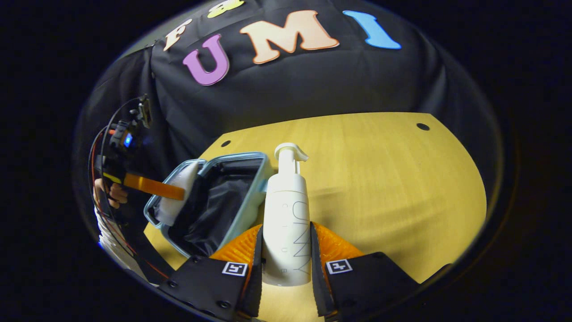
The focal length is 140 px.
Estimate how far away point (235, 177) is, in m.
0.423
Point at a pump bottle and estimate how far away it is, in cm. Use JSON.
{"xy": [286, 223], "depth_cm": 11.1}
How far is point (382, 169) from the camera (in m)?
0.287
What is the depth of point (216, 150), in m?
0.651
